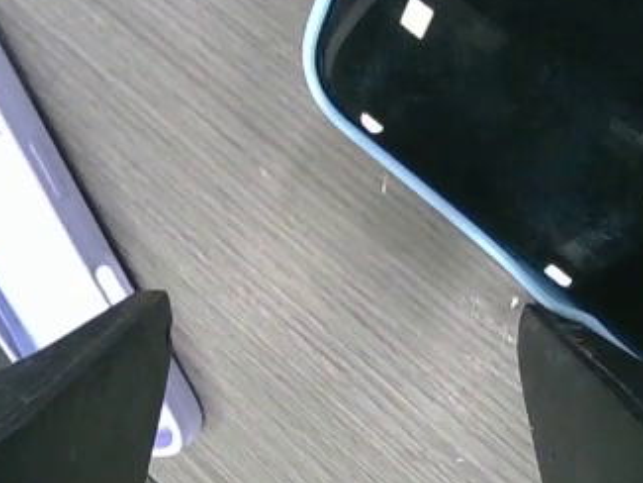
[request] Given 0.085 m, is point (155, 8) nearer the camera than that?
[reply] No.
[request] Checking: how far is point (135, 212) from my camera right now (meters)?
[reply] Approximately 0.213 m.
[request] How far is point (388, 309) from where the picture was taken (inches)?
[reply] Approximately 6.8 in.
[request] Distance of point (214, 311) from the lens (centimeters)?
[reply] Approximately 21.3 cm.
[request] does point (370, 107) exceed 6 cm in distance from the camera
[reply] Yes.
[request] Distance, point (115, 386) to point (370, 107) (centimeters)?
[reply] Approximately 6.3 cm.
